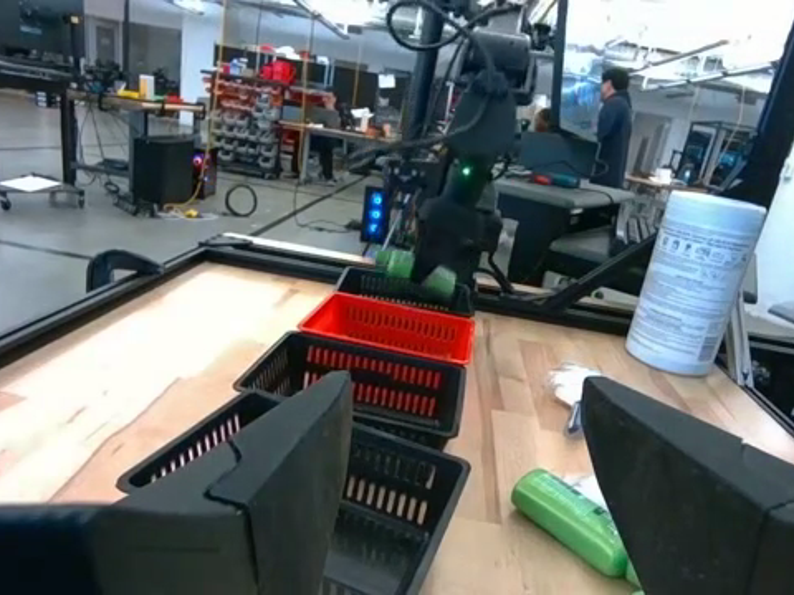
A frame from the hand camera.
What lateral offset separates the black bin located at x=409, y=387 from the gripper's fingertips? Tell me briefly.
Approximately 2.0 centimetres left.
Lining up with the green bottle located at x=556, y=506 — what's the left/right and up/down move for the gripper? Tell me briefly.
7.3 centimetres right and 17.2 centimetres down should do it.
How much approach distance remains between the fingertips and the black bin located at x=409, y=387? Tell me briefly.
Around 29.0 centimetres to go.
